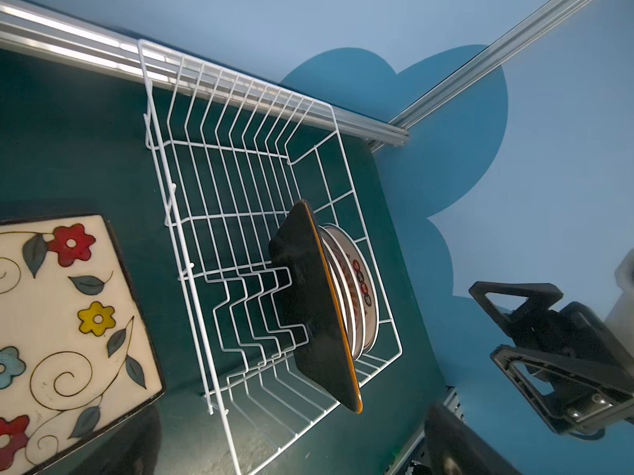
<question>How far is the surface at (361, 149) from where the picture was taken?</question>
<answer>The camera is separated from the surface at (361, 149) by 749mm.</answer>
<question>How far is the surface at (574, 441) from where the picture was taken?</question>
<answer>The camera is separated from the surface at (574, 441) by 629mm.</answer>
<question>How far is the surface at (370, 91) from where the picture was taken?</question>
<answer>The camera is separated from the surface at (370, 91) by 629mm.</answer>
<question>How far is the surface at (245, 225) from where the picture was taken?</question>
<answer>The camera is separated from the surface at (245, 225) by 426mm.</answer>
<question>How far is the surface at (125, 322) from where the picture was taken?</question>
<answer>The camera is separated from the surface at (125, 322) by 275mm.</answer>
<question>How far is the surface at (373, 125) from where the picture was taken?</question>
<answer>The camera is separated from the surface at (373, 125) by 661mm.</answer>
